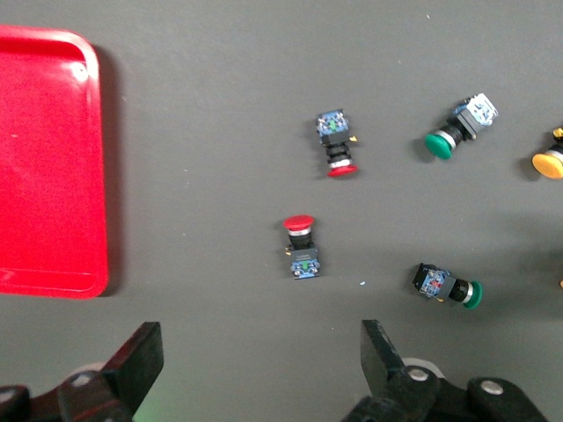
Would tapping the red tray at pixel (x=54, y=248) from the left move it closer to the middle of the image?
Yes
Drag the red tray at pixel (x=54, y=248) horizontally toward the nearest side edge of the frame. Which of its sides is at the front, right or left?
Left
